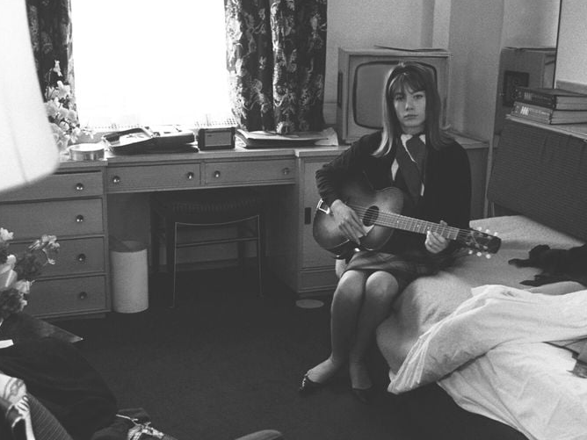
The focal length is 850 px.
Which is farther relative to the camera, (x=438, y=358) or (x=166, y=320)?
(x=166, y=320)

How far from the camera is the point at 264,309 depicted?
3847mm

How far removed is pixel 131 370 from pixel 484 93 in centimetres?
216

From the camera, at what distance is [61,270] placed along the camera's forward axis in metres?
3.61

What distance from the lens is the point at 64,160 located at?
141 inches

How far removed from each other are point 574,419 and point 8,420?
1.30m

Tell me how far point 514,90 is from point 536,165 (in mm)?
566

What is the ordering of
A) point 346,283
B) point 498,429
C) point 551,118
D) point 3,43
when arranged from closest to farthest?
point 3,43 < point 498,429 < point 346,283 < point 551,118

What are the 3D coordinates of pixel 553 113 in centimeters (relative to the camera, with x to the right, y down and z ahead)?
(108, -44, 351)

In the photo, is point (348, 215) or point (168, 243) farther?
point (168, 243)

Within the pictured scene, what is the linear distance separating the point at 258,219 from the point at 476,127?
120 cm

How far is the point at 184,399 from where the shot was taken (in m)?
3.00

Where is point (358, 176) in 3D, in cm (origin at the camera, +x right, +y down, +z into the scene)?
(24, -16, 315)

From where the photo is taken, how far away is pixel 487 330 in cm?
235

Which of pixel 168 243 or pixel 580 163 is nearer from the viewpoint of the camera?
pixel 580 163

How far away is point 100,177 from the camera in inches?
141

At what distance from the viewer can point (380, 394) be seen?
3.00m

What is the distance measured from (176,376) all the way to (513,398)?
1398 millimetres

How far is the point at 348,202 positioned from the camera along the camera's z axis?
3.15 m

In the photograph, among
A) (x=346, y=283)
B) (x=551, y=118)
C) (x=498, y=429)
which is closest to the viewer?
(x=498, y=429)

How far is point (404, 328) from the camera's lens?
2.84 m

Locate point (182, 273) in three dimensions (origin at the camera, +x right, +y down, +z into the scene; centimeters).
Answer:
(-57, 27, 433)

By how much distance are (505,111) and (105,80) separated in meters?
1.92
